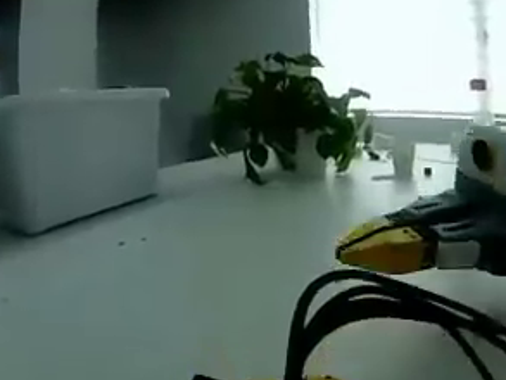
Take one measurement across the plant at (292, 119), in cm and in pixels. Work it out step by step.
Real size ≈ 34.7 cm
Edges: (211, 119), (353, 119)
Apparent size = 353 - 211 = 142 px
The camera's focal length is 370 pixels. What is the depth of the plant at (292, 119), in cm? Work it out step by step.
Distance = focal length × real size / apparent size = 370 × 34.7 / 142 = 90.4 cm
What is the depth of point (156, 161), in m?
0.75
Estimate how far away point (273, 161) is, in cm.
100.0
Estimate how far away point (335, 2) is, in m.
2.30
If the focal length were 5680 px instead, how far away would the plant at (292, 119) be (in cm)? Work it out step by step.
Distance = focal length × real size / apparent size = 5680 × 34.7 / 142 = 1388.0 cm
